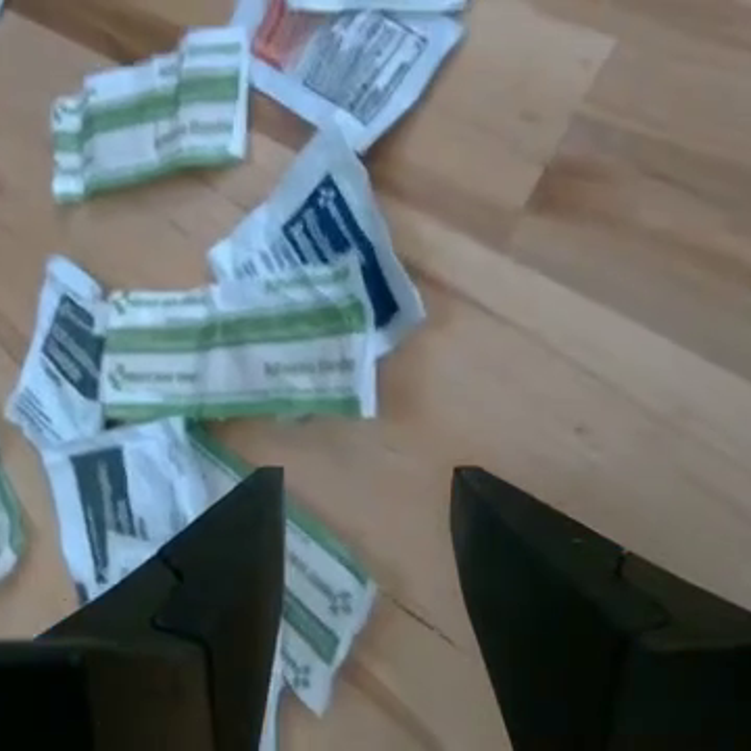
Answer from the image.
Lateral shift needed to align the end effector with the green-striped packet at (155, 122)? Measure in millimeters. Digits only. Count right as positive.

-54

Determine the axial distance between the fingertips and the green-striped packet at (155, 122). Measure in millimeters. Digits only.

99

Which vertical adjustment, up or down in the camera picture, aims the jaws straight at the green-striped packet at (155, 122)?

up

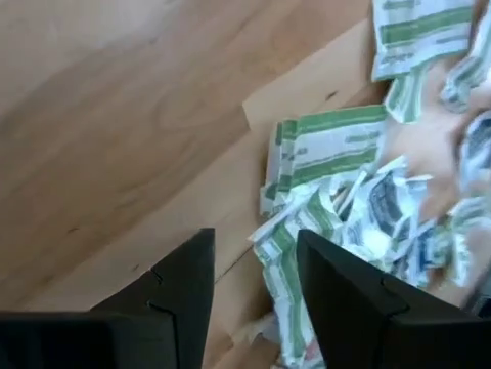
Lateral shift needed to align the end effector with the green-striped packet at (467, 75)? Measure in millimeters. Digits only. Count right as positive.

127

Determine the axial distance between the fingertips and the long green-striped strip at (403, 31). Measure in millimeters. Digits only.

52

Which vertical adjustment, up or down in the camera picture, aims the jaws straight at the long green-striped strip at (403, 31)?

up

